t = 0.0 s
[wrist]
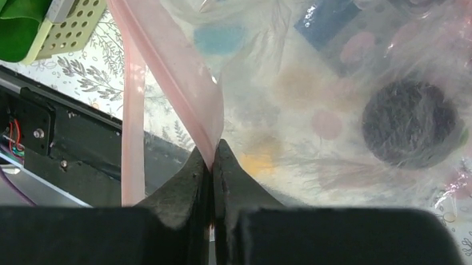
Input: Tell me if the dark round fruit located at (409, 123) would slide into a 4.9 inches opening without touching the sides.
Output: yes
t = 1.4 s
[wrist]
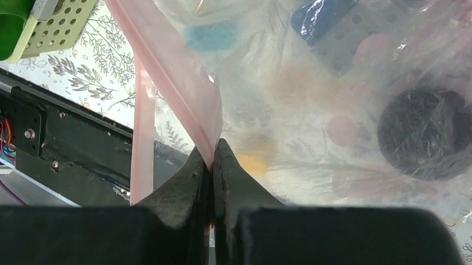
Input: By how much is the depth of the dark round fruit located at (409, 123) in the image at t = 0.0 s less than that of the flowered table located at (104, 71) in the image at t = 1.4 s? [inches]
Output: 4 inches
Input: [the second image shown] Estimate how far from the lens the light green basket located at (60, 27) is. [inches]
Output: 14 inches
